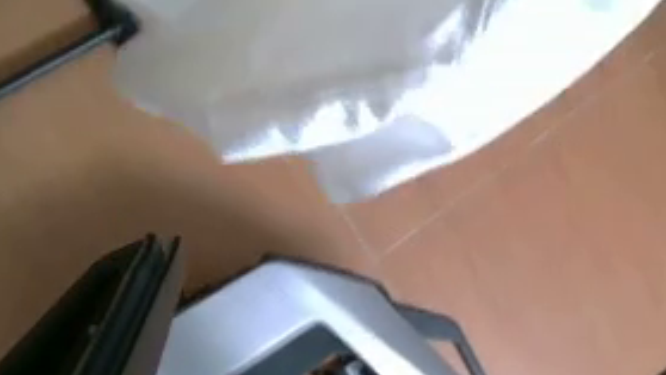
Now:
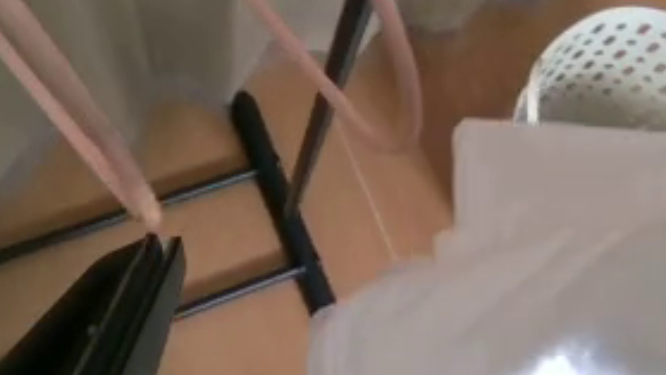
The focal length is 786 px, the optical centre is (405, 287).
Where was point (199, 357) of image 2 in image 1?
[30, 135]
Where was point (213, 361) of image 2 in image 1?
[45, 139]
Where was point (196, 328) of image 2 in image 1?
[18, 107]
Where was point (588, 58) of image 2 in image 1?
out of view
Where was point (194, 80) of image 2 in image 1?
out of view
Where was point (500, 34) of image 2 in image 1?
out of view
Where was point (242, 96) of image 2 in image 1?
out of view
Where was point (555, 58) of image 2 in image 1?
out of view
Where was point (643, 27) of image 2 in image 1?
out of view
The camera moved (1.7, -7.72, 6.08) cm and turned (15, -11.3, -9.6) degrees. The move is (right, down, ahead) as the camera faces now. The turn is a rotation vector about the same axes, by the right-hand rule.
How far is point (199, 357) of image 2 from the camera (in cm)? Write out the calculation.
Same point in image 1: (30, 135)
Lens distortion: small
Corrected for the turn = (30, 135) rotated by (-15, 11.3, 9.6) degrees = (223, 303)
Parallax in y = 303 - 357 = -54 px
Pixels from centre = 303 - 287 = 16 px
Depth = (focal length · move down - pixels from centre · move ahead) / parallax = (786 · (-7.72) - 16 · 6.08) / (-54) = (-6067.92 - 97.28) / (-54) = -6165.2 / (-54) = 114.2 cm
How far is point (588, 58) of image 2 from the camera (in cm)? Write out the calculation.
Same point in image 1: out of view, so can't triangulate
Depth by eye ≈ 113.6 cm
